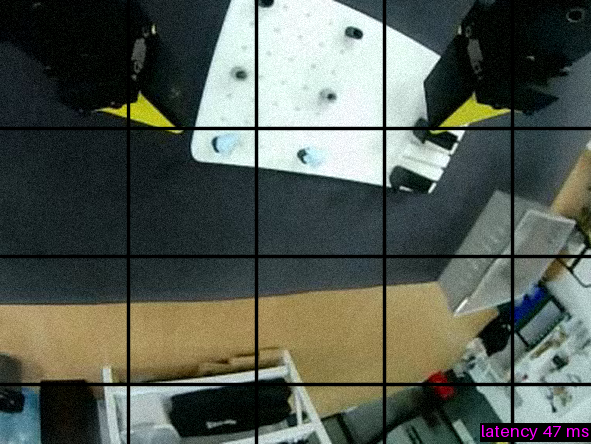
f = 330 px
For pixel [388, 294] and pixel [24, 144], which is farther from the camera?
Pixel [388, 294]

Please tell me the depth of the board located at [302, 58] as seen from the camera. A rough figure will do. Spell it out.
Twenty-five centimetres

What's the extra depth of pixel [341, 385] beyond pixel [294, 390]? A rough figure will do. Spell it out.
One hundred one centimetres

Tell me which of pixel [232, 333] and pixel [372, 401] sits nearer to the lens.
Pixel [232, 333]

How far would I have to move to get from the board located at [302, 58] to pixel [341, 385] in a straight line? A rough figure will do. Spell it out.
Three hundred nineteen centimetres

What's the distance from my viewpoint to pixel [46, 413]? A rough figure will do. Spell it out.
One hundred twenty-one centimetres

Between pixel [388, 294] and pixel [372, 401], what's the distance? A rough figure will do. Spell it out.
Two hundred forty-six centimetres

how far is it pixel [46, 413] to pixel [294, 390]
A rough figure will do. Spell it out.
One hundred fifty-five centimetres

